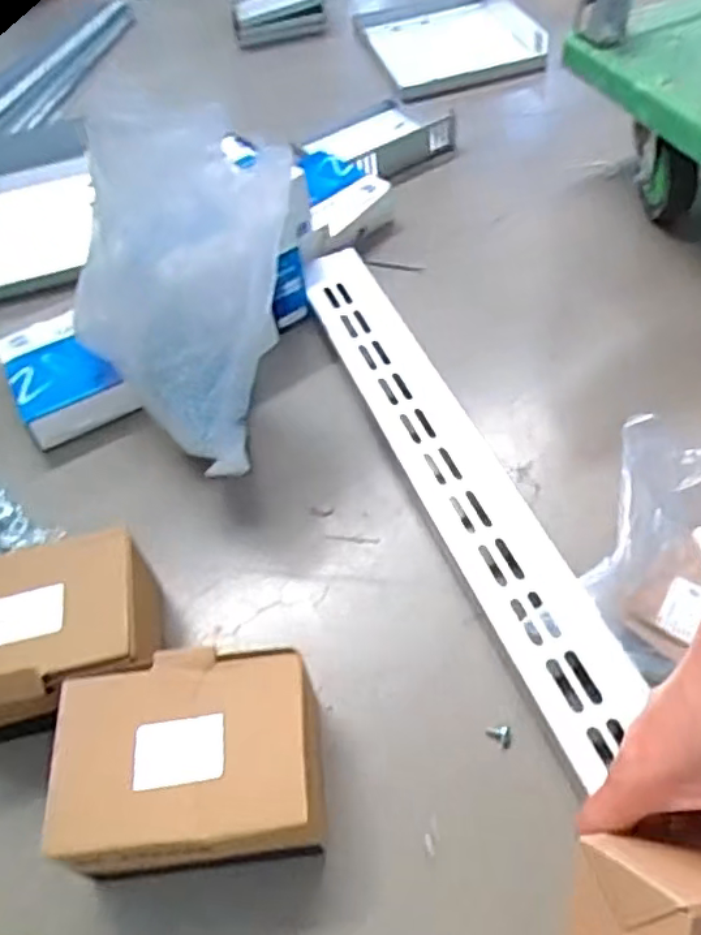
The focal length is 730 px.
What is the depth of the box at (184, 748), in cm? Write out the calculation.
Opposite edges: (49, 762), (321, 761)
True span: about 17.4 cm
Span in the image = sqrt((321 - 49)^2 + (762 - 761)^2) = 272 px
Distance from the camera = focal length * true span / span in the image = 730 * 17.4 / 272 = 46.7 cm
